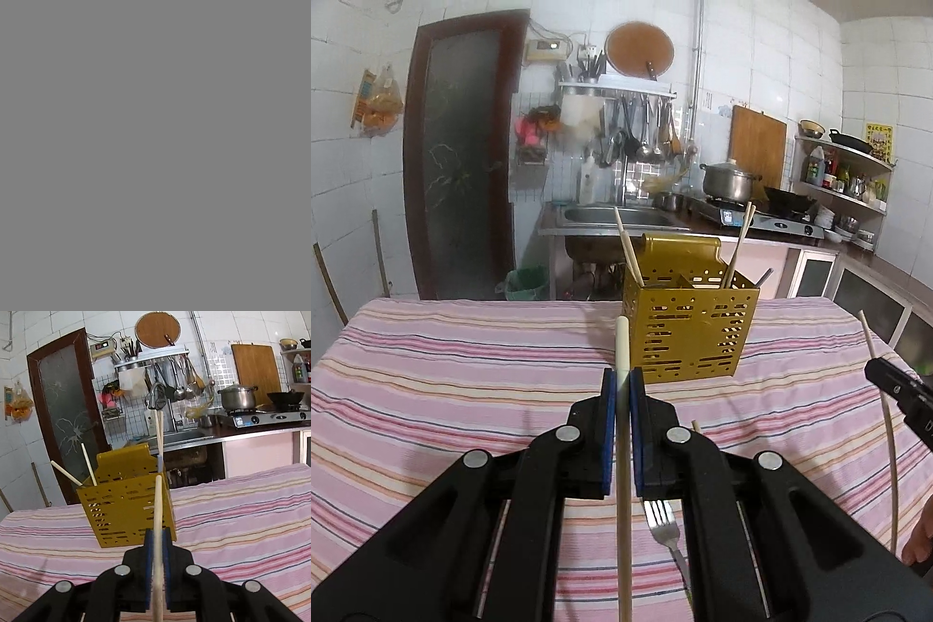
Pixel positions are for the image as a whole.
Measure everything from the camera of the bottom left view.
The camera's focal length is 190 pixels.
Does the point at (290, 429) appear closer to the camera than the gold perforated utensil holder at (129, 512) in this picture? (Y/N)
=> N
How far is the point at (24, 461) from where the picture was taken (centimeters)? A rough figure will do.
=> 158 centimeters.
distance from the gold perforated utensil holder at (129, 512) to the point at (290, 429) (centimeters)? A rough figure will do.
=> My estimate is 116 centimeters.
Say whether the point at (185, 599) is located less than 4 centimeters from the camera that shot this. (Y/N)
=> N
